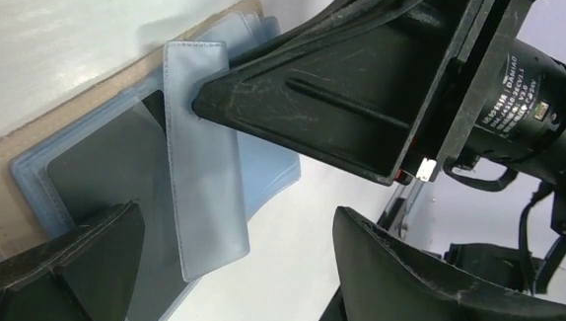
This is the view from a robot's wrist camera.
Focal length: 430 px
Q1. Compute the depth of point <238, 53> in camera coordinates. Answer in a sentence.
A1. The distance between the lens and point <238, 53> is 20.1cm.

Q2. Of point <45, 0> and point <238, 163>, which one is farther from the camera? Answer in a sentence.
A2. Between point <45, 0> and point <238, 163>, the one that lies farther from the camera is point <238, 163>.

Q3. Figure out whether point <226, 203> or point <232, 108> is nearer the camera. Answer in a sentence.
A3. Weighing point <232, 108> against point <226, 203> for camera distance, the nearer is point <232, 108>.

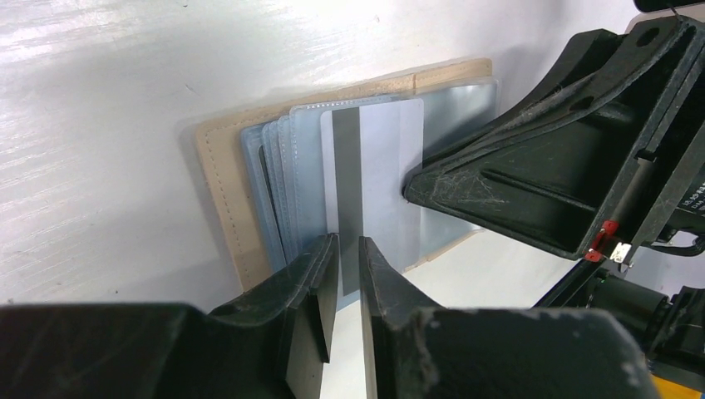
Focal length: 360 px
Q4. Compute the depth of point <541, 63> in camera coordinates. Answer in a sentence.
A4. The distance between the lens and point <541, 63> is 23.3cm.

Q5. Of point <600, 290> and point <131, 134>, which one is farther from the camera? Answer in a sentence.
A5. Between point <600, 290> and point <131, 134>, the one that lies farther from the camera is point <600, 290>.

Q6. Figure out whether point <472, 254> or point <136, 30> is nearer the camera. Answer in a sentence.
A6. Weighing point <136, 30> against point <472, 254> for camera distance, the nearer is point <136, 30>.

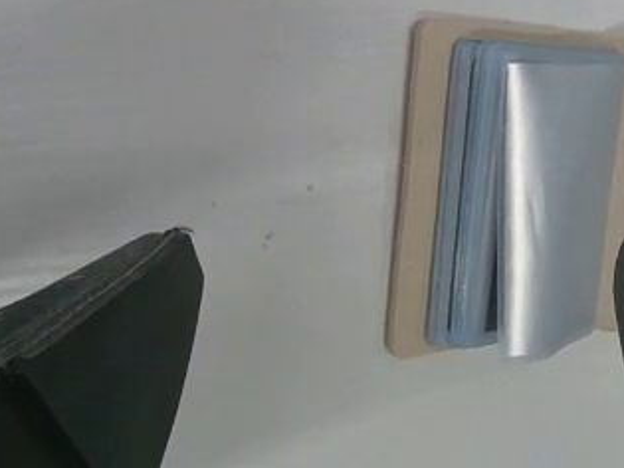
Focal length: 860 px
Q7. Compute the depth of point <571, 6> in camera coordinates. Answer in a sentence.
A7. The distance between the lens and point <571, 6> is 27.0cm.

Q8. Figure out whether point <466, 161> or point <74, 153> is nearer the camera. Answer in a sentence.
A8. Weighing point <74, 153> against point <466, 161> for camera distance, the nearer is point <74, 153>.

